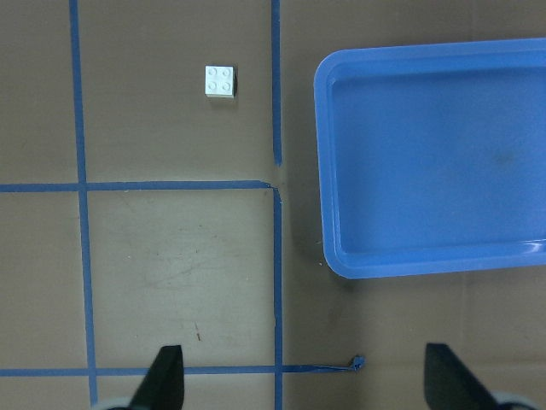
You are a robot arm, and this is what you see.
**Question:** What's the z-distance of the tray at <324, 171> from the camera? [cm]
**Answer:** 46.1cm

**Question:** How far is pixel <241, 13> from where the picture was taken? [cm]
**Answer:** 47.6cm

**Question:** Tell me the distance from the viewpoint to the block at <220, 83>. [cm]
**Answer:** 47.3cm

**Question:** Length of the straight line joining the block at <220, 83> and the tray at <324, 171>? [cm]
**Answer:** 16.3cm

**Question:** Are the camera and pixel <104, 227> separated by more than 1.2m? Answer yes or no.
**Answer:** No

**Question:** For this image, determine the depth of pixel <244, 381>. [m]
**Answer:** 0.518m

